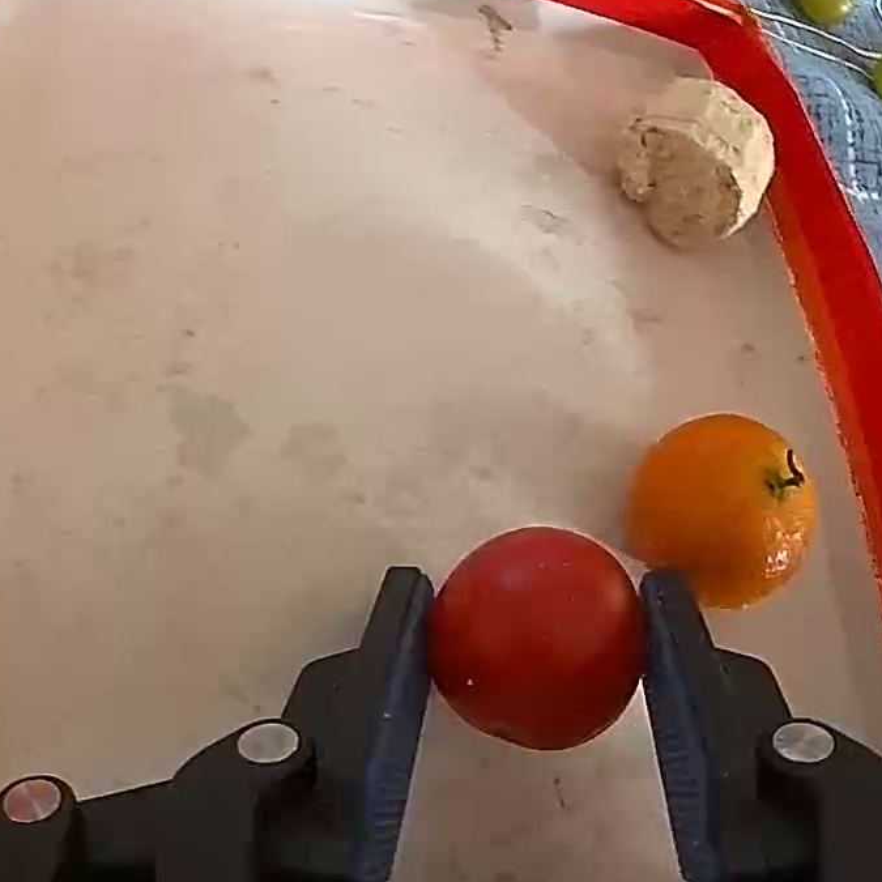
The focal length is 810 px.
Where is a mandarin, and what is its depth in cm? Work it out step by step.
Position in the image: (721, 501)
Endpoints: (648, 451), (799, 564)
Span in pixels = √((799 - 648)² + (564 - 451)²) = 189 px
Physical span ≈ 3.4 cm
Distance = focal length · physical span / span in pixels = 810 · 3.4 / 189 = 14.6 cm
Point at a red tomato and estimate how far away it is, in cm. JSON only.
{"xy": [533, 623], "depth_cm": 10.5}
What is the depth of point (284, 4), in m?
0.17
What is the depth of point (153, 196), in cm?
14.1
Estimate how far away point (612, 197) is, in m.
0.19
